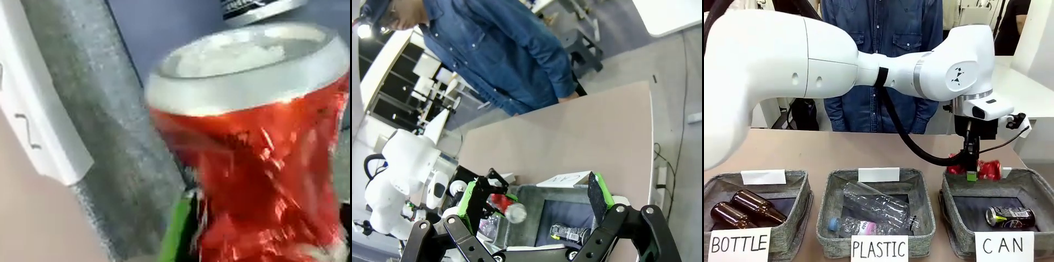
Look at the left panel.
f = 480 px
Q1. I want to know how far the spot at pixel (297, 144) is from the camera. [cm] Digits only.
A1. 10.3

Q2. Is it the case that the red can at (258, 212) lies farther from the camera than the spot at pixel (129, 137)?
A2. no

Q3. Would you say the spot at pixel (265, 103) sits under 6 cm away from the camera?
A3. no

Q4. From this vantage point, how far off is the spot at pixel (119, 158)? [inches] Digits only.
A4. 11.1

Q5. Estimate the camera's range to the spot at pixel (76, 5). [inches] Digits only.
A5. 10.9

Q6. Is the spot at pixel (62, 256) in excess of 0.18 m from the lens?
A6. yes

